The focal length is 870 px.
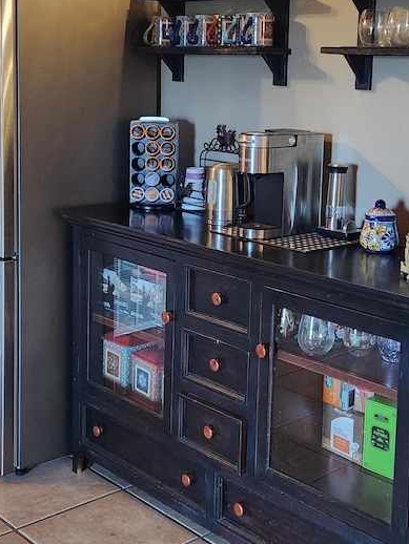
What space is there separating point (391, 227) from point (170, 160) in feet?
3.20

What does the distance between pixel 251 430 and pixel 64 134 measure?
47.2 inches

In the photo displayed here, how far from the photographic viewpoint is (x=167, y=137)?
9.98 ft

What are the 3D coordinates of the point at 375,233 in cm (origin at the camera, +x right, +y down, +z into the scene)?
(47, -10, 237)

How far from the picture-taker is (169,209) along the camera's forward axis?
303 centimetres

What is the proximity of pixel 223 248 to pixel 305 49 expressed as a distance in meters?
0.77

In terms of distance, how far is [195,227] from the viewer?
2724 mm

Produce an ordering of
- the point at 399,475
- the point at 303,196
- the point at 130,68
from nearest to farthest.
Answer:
the point at 399,475 → the point at 303,196 → the point at 130,68

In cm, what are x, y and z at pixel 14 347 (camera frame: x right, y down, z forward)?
(-63, 25, 293)

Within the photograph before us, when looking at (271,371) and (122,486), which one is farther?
(122,486)

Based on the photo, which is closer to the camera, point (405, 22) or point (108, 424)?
point (405, 22)

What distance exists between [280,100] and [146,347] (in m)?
0.92

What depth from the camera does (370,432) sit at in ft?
7.20

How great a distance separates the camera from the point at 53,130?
9.47 ft

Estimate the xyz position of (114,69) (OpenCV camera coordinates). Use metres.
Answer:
(-0.32, -0.72, 3.05)

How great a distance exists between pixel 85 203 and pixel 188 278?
689 mm

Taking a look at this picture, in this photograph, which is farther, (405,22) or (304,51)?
(304,51)

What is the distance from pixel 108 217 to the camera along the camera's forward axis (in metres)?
2.82

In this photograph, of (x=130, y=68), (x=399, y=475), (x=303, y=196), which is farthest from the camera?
(x=130, y=68)

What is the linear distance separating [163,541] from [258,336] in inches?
29.2

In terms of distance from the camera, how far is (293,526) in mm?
2337

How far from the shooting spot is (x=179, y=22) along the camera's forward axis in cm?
299

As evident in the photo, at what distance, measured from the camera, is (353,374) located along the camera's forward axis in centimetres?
217
